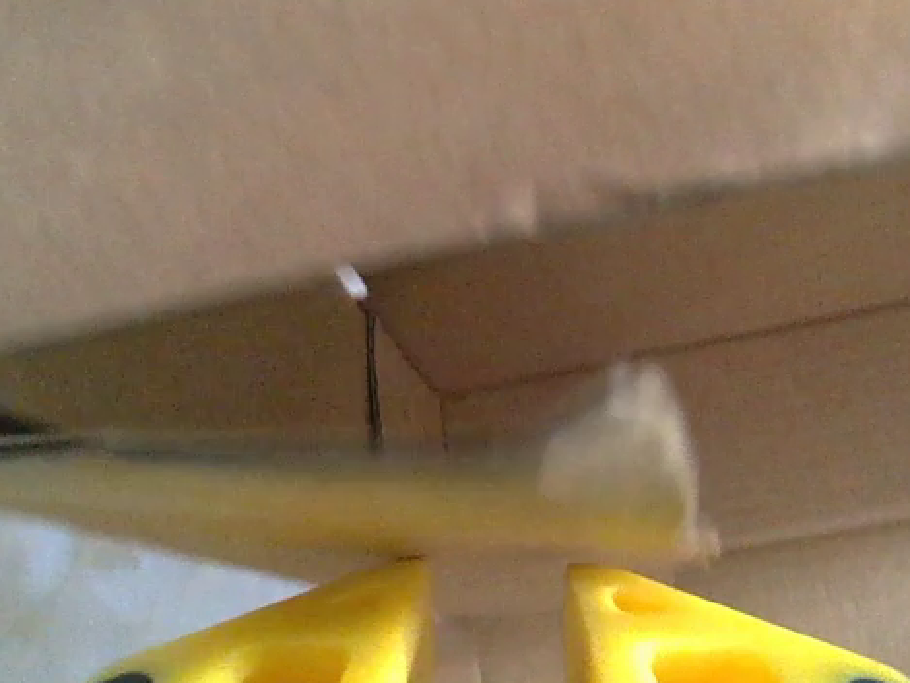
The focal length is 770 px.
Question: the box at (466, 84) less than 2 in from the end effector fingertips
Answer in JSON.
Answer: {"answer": false}

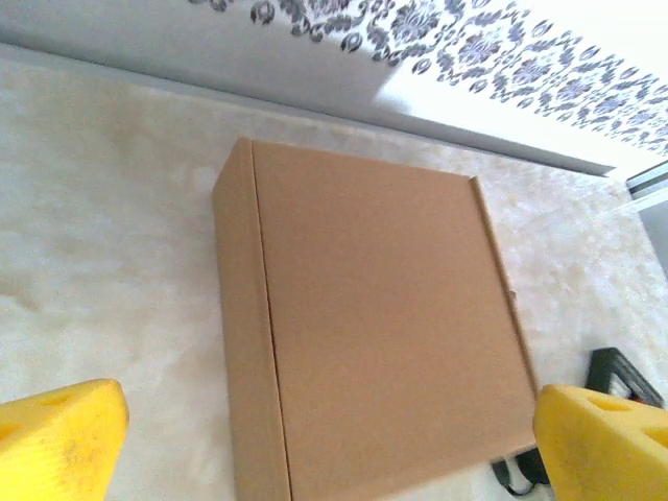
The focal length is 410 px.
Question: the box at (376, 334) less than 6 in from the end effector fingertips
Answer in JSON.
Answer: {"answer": true}

